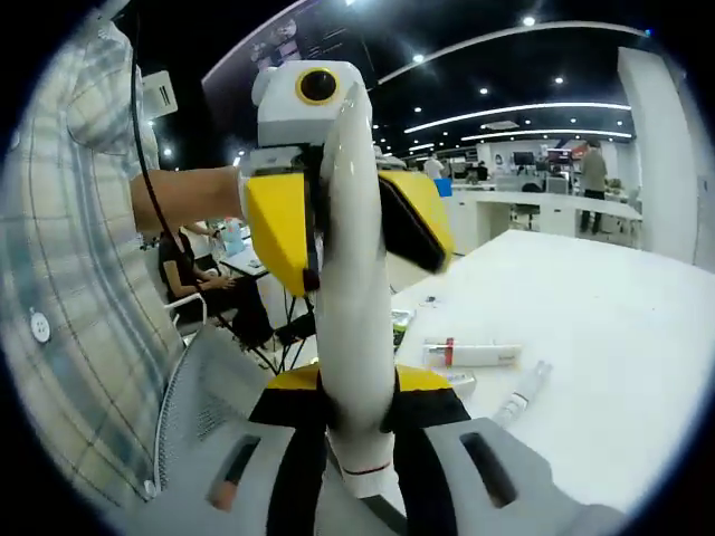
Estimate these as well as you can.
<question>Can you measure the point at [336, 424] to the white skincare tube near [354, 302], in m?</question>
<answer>0.055 meters.</answer>
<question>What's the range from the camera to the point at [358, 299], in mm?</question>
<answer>76 millimeters.</answer>
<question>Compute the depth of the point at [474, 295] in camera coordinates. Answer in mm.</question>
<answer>524 millimeters.</answer>
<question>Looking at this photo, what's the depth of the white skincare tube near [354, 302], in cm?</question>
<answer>7.6 centimeters.</answer>
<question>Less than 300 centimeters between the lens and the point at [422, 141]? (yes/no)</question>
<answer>No.</answer>
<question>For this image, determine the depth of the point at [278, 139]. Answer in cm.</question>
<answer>12.6 centimeters.</answer>
